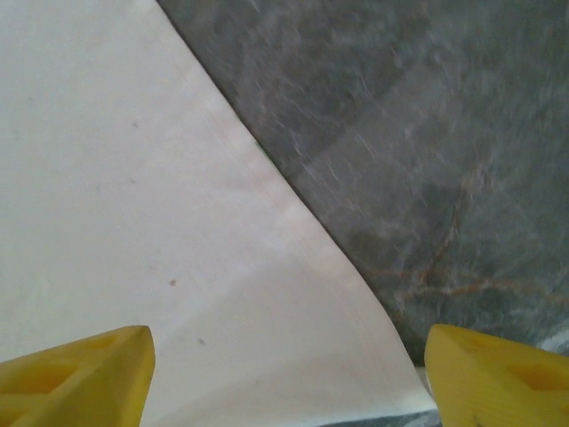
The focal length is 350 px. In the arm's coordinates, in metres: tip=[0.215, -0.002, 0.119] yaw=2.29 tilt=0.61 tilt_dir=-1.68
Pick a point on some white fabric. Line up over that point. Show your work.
White fabric: pixel (147, 213)
Where the gripper would land: (373, 271)
Error right in the picture ~ -0.163 m
Error up in the picture ~ 0.031 m
Picture right, in the arm's axes = (cos(yaw), sin(yaw)) = (cos(2.29), sin(2.29)) = (-0.659, 0.752)
Picture up, in the arm's axes = (-sin(yaw), cos(yaw)) = (-0.752, -0.659)
Move = error right * picture right + error up * picture up = -0.163 * (-0.659, 0.752) + 0.031 * (-0.752, -0.659) = (0.084, -0.143) m
Goal = tip + move = (0.215, -0.002) + (0.084, -0.143) = (0.299, -0.145) m
Length of the move = sqrt(0.084**2 + (-0.143)**2) = 0.166 m
Lined up already (within 0.02 m)? 0.166 >= 0.02, so no
